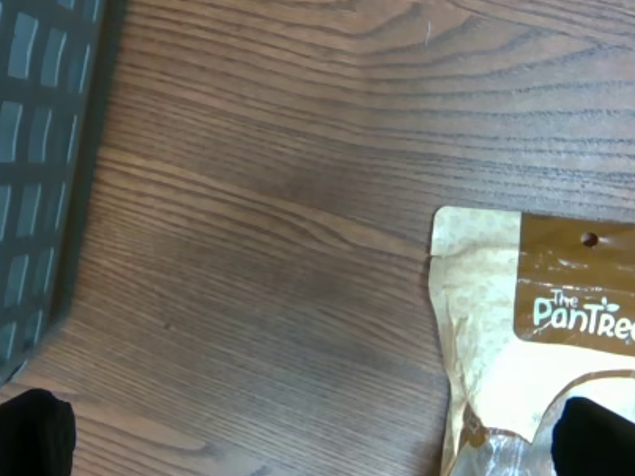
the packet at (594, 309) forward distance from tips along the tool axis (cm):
13.6
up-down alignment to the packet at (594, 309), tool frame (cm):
6.7 down
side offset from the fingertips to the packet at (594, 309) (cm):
13.9 right
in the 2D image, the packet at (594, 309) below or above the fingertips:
above
